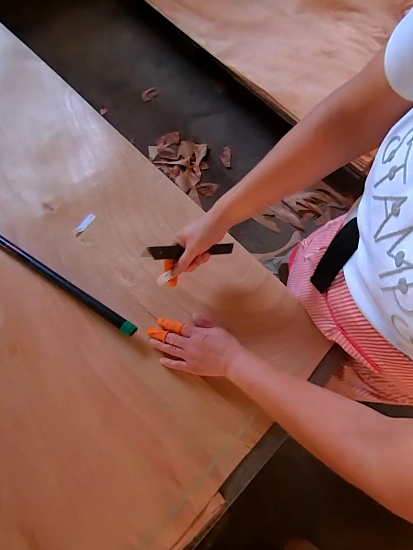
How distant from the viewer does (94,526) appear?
395 millimetres

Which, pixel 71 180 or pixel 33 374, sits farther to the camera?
pixel 71 180

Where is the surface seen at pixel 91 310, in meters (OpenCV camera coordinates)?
(-0.203, 0.063, 0.483)

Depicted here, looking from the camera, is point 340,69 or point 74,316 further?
point 340,69

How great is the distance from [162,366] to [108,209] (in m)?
0.341

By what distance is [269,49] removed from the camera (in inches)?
55.29

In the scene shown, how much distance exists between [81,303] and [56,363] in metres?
0.107

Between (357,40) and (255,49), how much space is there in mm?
544

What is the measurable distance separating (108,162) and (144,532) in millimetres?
673

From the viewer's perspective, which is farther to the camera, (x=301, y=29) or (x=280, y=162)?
(x=301, y=29)

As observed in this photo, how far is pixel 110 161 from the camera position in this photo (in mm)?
616

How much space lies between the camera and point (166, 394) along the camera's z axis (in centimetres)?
45.3

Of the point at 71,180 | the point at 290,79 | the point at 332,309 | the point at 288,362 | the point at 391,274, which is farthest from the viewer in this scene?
the point at 290,79

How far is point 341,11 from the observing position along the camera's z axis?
1.494 metres

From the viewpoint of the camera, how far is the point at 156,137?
1.709m

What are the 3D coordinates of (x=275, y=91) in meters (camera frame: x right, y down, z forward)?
(0.335, -0.901, 1.342)

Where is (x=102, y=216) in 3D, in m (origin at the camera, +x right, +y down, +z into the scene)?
(-0.215, -0.122, 0.570)

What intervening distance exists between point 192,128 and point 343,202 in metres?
0.974

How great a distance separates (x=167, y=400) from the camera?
0.451m

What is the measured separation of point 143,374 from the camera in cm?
46.0

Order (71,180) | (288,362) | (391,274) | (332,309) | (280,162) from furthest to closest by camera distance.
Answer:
(71,180)
(288,362)
(332,309)
(280,162)
(391,274)

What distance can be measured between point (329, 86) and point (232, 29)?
2.000 feet

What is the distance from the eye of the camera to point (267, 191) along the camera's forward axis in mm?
396
